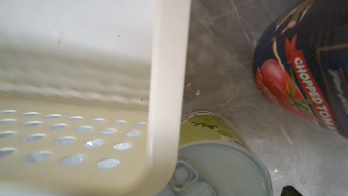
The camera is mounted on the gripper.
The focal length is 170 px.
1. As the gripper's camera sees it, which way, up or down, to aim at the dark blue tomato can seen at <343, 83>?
up
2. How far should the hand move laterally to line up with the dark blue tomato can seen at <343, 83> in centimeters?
5.4 right
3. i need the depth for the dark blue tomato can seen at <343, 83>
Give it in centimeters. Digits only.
6.3
